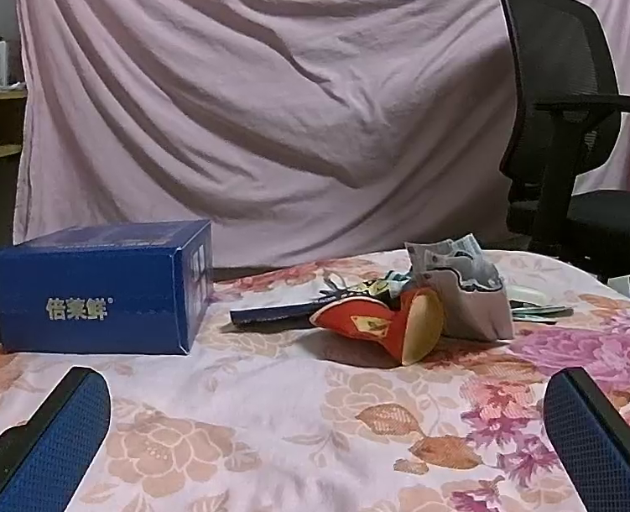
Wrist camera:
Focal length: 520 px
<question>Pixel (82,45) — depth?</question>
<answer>1123 mm</answer>
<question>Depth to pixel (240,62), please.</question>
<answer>1190 mm</answer>
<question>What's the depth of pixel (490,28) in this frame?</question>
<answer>1201 mm</answer>
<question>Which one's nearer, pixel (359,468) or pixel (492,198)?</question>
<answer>pixel (359,468)</answer>
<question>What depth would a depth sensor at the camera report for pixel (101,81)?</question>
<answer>1154 mm</answer>
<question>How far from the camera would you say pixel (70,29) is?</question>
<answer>1106 mm</answer>
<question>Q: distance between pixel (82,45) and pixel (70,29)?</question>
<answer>58 mm</answer>
